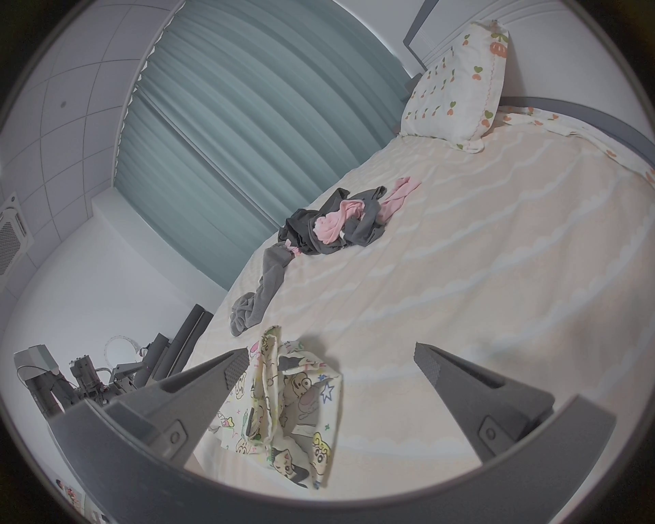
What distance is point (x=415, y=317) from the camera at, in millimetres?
about 184 millimetres
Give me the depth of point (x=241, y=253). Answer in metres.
about 2.00 metres
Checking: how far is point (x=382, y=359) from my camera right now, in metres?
about 0.18 metres
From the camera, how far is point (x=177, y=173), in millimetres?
about 1408 millimetres
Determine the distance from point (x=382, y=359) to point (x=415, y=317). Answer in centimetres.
about 6 centimetres
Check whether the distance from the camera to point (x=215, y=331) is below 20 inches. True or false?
false
